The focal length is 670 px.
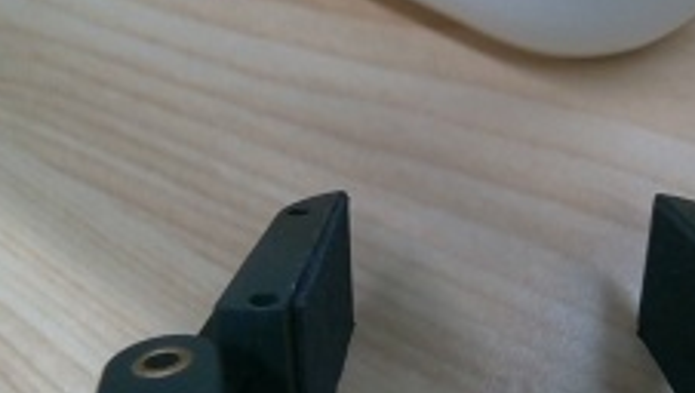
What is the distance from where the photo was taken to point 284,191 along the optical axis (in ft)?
0.407

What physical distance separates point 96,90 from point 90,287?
0.043 meters

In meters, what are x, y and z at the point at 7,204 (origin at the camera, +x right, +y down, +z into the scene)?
(-0.060, 0.002, 0.130)

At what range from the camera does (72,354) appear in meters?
0.114

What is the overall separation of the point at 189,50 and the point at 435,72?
5.1 cm

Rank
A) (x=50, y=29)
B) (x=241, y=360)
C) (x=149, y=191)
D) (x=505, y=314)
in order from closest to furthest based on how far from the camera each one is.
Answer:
(x=241, y=360)
(x=505, y=314)
(x=149, y=191)
(x=50, y=29)

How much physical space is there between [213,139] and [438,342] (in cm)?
5.8

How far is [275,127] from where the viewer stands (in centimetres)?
13.2

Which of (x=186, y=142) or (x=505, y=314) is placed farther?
(x=186, y=142)

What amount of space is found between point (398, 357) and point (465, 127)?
4.6cm

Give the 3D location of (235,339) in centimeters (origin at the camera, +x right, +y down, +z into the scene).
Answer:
(-1.1, 1.5, 7.1)

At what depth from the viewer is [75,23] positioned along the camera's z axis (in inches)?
5.96

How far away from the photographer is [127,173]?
0.130 meters

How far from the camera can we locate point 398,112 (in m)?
0.130

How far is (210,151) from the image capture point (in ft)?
0.428

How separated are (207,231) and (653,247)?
0.245ft

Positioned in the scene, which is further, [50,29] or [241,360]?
[50,29]

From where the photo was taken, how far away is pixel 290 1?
14.8 cm

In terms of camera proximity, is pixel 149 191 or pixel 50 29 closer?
pixel 149 191

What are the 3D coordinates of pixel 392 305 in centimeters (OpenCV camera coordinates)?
(0.8, 1.8, 11.0)

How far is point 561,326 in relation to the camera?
0.343 feet

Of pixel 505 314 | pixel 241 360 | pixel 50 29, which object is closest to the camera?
pixel 241 360

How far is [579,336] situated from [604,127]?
0.042 metres
